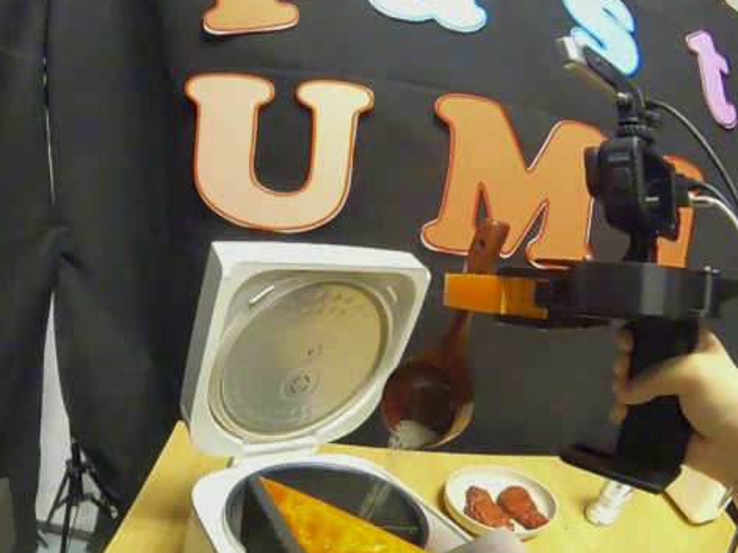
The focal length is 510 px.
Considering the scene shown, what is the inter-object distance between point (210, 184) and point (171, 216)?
11.6 cm

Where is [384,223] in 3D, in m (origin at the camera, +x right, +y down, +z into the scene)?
(0.032, -0.107, 0.918)

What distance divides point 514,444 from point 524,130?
70.6cm

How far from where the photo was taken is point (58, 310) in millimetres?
896

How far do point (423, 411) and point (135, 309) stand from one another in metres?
0.77

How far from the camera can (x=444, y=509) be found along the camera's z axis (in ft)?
2.35

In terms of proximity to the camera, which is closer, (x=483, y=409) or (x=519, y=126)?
(x=519, y=126)

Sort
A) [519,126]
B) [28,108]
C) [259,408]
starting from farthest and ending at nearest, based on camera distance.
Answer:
[519,126] > [28,108] > [259,408]

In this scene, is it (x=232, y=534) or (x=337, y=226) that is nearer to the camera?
(x=232, y=534)

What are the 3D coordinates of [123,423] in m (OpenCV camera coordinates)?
(-0.548, 0.400, 1.017)

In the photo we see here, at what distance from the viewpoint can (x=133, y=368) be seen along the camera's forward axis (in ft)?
3.26

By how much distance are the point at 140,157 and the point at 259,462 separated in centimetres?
69.1

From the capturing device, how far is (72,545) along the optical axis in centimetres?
116.2

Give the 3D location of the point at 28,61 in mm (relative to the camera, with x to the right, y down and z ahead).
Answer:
(-579, -480, 697)

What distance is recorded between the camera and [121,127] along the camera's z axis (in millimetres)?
839

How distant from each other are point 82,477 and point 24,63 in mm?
1177

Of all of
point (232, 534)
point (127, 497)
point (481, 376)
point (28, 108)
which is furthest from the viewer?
point (127, 497)

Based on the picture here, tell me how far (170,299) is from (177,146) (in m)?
0.36

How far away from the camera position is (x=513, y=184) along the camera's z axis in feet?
3.03

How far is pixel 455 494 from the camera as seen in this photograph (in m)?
0.74

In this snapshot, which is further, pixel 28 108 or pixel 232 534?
pixel 28 108

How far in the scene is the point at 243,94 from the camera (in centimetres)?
85.0

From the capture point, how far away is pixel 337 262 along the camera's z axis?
44.6 centimetres
